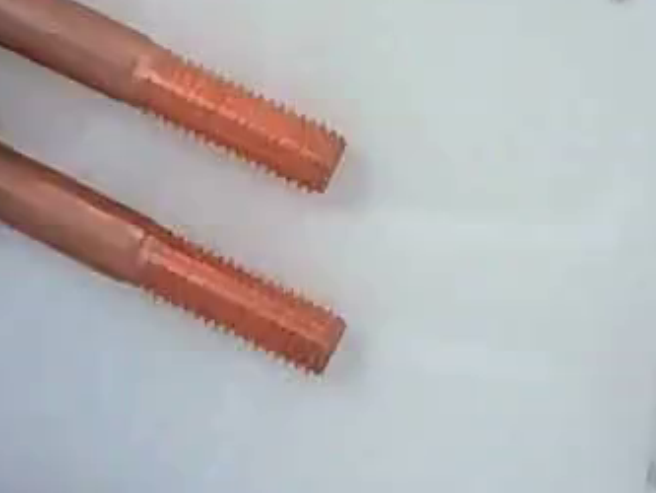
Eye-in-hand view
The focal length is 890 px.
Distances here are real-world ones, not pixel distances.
**Question:** How distant is the spot at pixel x=373, y=8 from the spot at pixel x=647, y=95?
**Answer:** Close to 0.077 m.

**Question:** Find the distance between the spot at pixel x=373, y=8 and the camera.
**Answer:** Close to 0.232 m.

**Question:** How long would a straight line from the spot at pixel x=440, y=156 to the spot at pixel x=477, y=135 be?
**Answer:** roughly 0.012 m

**Question:** Distance of the spot at pixel x=647, y=95 from the lens?
**Answer:** I'd estimate 0.242 m.

**Question:** What depth would a depth sensor at the camera report for the spot at pixel x=611, y=243?
**Answer:** The camera is 0.242 m from the spot at pixel x=611, y=243.

**Question:** Camera distance of the spot at pixel x=477, y=135?
**Answer:** Maybe 0.237 m.

